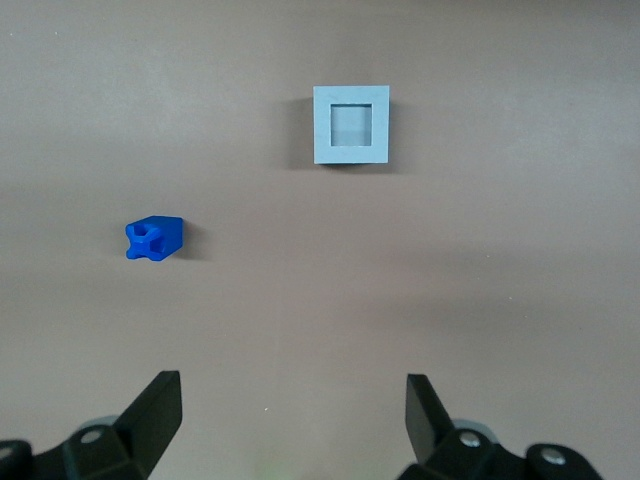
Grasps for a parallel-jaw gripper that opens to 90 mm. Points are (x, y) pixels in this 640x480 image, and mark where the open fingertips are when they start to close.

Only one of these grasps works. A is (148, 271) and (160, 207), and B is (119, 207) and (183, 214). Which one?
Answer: A

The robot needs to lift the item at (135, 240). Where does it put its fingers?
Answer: [[152, 210], [152, 266]]

